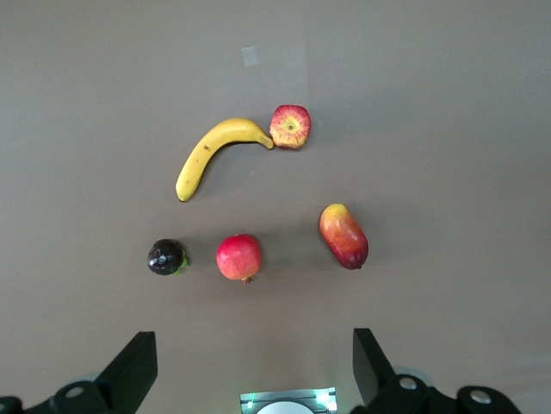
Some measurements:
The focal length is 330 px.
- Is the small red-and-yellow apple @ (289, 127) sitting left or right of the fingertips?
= right
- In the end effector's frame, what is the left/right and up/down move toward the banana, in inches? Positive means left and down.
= (2.4, -6.3)
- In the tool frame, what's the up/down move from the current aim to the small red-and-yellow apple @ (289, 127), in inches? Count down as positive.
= -6.2
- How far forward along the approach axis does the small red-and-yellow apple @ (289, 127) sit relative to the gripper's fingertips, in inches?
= 14.2
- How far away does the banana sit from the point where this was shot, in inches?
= 21.1
